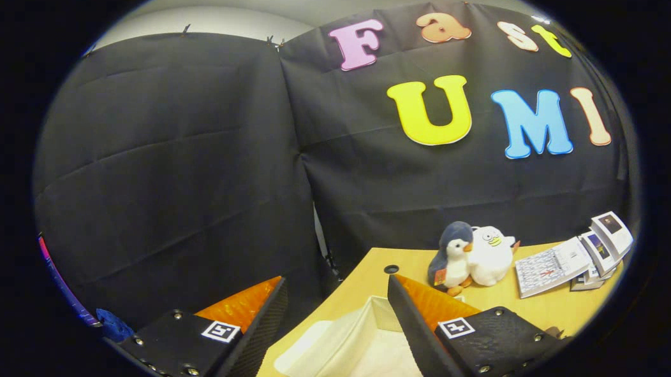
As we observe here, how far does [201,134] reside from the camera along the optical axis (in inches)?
24.42

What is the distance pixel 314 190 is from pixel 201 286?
2.435 ft

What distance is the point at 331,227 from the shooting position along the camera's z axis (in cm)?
107.4

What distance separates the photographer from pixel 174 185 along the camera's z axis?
539mm

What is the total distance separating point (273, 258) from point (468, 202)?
33.63 inches

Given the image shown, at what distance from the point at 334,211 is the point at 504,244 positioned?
782mm

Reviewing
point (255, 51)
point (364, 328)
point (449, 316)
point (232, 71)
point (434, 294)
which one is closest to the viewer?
point (449, 316)

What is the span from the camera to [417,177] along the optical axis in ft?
2.634

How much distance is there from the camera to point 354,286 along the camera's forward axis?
0.646 meters

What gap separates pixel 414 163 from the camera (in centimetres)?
79.7

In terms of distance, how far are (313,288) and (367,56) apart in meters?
1.344

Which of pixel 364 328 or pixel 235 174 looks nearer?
pixel 364 328

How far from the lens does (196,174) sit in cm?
60.8

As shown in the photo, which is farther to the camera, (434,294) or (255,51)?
(255,51)

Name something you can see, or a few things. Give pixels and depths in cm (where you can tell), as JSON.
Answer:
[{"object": "wooden table", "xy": [551, 312]}, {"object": "white storage box", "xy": [363, 355]}, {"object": "white plush bird", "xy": [489, 255], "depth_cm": 41.5}, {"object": "printed sheet", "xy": [549, 267]}, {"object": "plush penguin", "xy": [451, 259], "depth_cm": 45.8}]

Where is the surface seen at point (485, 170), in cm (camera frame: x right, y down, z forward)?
(57.2, -8.8, 65.4)

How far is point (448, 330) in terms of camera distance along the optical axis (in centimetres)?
5.8

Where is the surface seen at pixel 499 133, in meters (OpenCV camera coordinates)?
(0.620, -0.251, 0.587)
